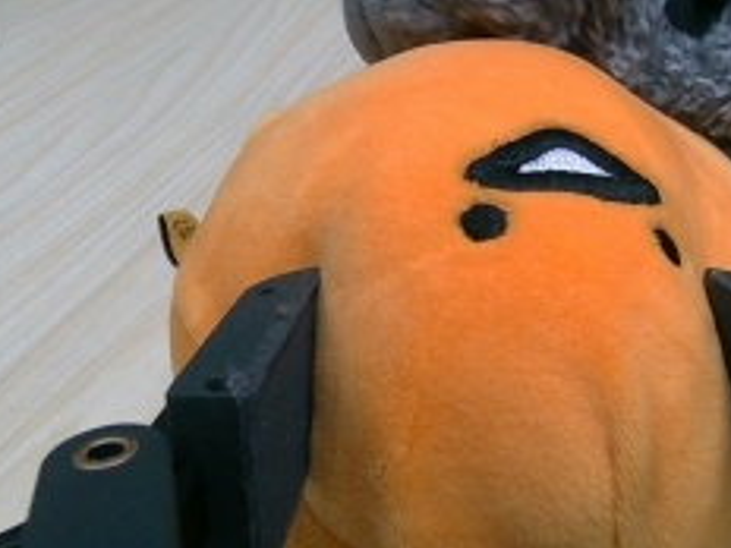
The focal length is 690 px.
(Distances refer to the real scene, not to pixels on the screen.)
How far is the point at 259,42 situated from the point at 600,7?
10.21 inches

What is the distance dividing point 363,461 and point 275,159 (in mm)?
54

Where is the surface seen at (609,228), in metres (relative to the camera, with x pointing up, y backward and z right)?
(0.006, -0.080, 0.030)

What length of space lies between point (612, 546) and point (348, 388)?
33 mm

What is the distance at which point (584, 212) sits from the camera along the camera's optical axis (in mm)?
81

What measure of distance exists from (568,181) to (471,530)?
0.043 meters

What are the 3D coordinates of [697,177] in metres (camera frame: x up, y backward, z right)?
(0.014, -0.097, 0.050)

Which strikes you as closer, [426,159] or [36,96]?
[426,159]

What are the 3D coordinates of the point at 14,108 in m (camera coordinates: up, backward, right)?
(0.077, -0.339, -0.161)

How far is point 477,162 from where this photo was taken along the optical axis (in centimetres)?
8.7

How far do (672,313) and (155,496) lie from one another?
0.057m

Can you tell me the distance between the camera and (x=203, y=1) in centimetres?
41.7

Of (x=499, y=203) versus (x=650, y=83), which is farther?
(x=650, y=83)

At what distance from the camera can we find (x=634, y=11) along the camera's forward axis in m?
0.142

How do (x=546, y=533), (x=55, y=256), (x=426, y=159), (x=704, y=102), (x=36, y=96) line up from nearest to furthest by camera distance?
1. (x=546, y=533)
2. (x=426, y=159)
3. (x=704, y=102)
4. (x=55, y=256)
5. (x=36, y=96)

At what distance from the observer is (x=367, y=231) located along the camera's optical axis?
8.6 cm

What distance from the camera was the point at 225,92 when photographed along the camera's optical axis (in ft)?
1.088

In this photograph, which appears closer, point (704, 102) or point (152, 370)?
point (704, 102)

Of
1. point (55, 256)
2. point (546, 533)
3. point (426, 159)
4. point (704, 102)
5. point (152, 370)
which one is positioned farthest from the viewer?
point (55, 256)

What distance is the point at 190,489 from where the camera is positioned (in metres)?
0.066

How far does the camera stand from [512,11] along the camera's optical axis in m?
0.143

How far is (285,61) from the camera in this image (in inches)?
13.79

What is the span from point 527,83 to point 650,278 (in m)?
0.035
